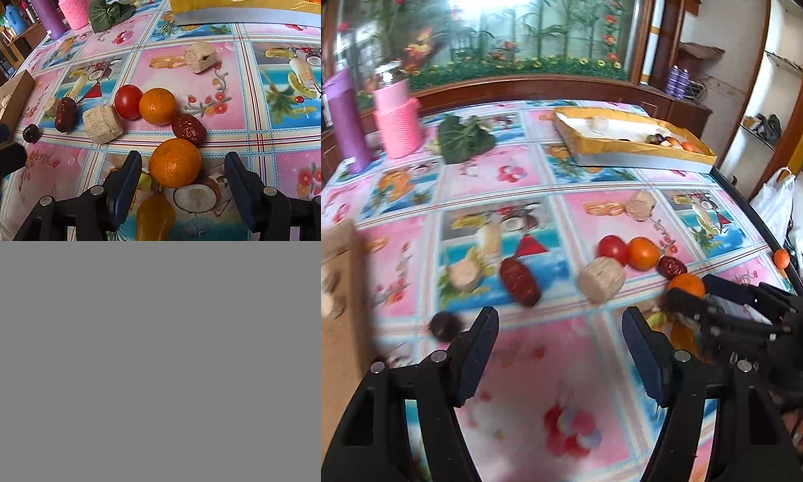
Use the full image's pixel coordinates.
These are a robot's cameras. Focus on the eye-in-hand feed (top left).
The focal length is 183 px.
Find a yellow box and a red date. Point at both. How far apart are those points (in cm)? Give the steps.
Yellow box: pixel (256, 2), depth ≈ 21.4 cm
Red date: pixel (188, 129), depth ≈ 13.7 cm
Offset in the image plane ≈ 19.3 cm
Depth offset = 21.4 - 13.7 = 7.7 cm
Straight-line distance = sqrt(offset in the image plane^2 + depth offset^2) = sqrt(19.3^2 + 7.7^2) = 20.8 cm
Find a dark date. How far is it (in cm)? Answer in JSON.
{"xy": [66, 115], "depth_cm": 17.4}
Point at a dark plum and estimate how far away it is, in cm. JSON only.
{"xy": [31, 133], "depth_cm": 17.8}
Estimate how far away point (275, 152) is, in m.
0.125
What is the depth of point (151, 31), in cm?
28.4
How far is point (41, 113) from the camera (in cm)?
22.1
